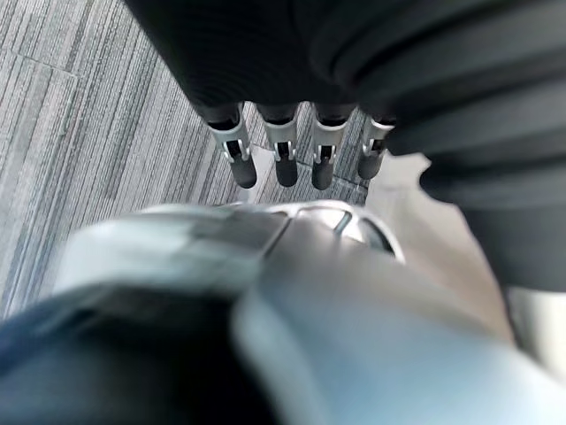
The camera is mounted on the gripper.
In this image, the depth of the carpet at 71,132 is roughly 409 mm.
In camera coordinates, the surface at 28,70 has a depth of 387 mm.
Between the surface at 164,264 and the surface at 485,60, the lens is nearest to the surface at 485,60.
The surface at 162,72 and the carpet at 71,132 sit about 169 mm from each other.
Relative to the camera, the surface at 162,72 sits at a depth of 442 mm.
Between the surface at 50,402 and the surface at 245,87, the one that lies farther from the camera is the surface at 245,87.
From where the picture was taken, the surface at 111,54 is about 415 mm away.
